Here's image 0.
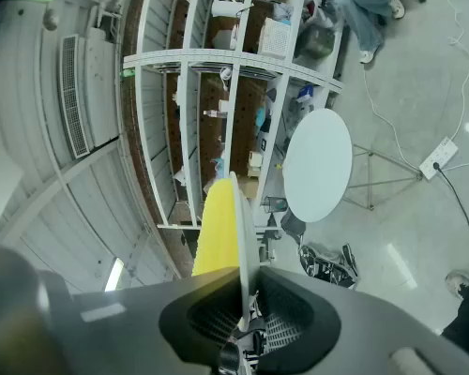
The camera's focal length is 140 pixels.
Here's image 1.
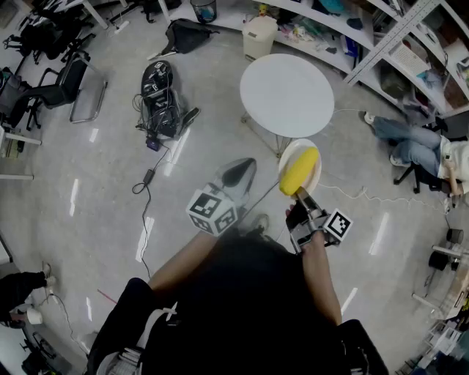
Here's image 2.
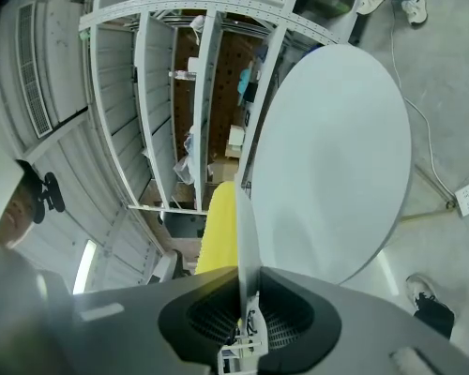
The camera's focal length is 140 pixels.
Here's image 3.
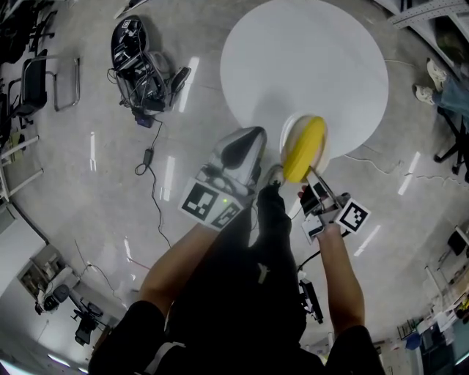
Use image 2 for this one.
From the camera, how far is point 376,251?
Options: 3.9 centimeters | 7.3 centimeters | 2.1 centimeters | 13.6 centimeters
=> 7.3 centimeters
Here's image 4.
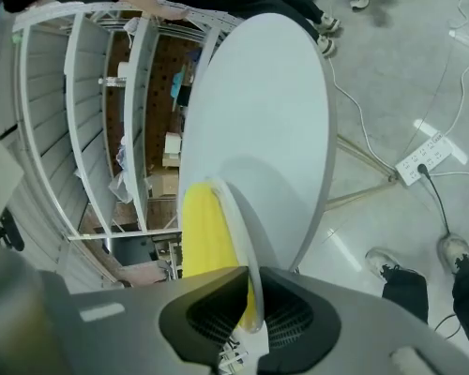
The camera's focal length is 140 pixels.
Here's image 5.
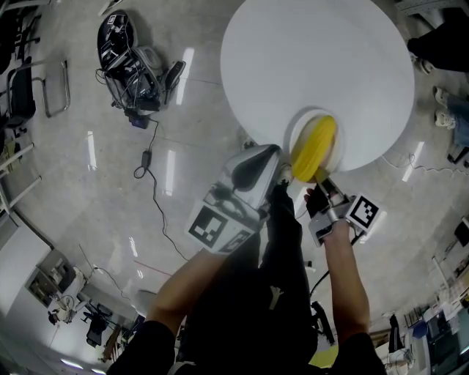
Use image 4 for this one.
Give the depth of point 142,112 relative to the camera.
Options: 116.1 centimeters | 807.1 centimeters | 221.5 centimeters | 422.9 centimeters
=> 116.1 centimeters
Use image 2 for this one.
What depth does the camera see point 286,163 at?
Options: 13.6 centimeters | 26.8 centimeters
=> 26.8 centimeters
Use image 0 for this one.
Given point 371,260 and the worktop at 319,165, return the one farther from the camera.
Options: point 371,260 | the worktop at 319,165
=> point 371,260
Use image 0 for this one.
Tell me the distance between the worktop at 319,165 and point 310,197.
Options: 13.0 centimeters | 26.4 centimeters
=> 13.0 centimeters
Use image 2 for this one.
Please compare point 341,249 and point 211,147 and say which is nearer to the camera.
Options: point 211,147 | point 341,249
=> point 341,249
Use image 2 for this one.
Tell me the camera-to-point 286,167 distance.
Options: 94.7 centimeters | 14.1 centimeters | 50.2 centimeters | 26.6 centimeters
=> 26.6 centimeters
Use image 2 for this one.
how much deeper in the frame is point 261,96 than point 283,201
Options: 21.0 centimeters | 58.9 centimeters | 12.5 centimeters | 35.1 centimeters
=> 58.9 centimeters
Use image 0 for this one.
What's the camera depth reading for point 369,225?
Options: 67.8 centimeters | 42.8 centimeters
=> 67.8 centimeters
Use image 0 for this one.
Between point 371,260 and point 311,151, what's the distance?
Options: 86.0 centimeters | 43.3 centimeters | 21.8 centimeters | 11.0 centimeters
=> 86.0 centimeters
